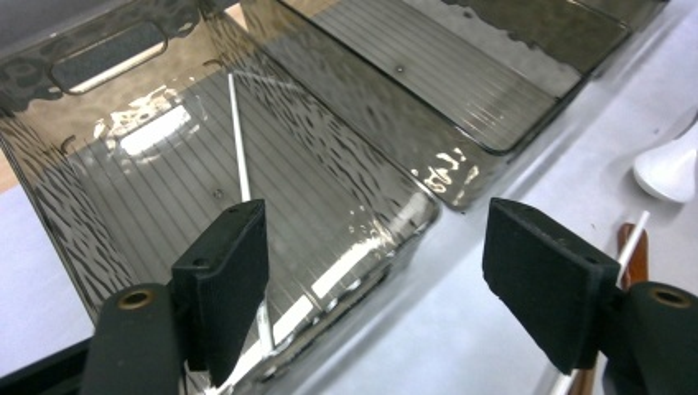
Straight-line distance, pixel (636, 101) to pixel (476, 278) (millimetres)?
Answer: About 227 mm
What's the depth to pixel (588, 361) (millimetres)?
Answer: About 71 mm
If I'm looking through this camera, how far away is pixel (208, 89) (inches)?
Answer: About 12.2 in
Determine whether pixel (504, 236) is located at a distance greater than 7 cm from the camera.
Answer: Yes
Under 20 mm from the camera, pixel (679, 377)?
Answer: No
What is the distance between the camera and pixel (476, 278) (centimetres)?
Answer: About 23.7 cm
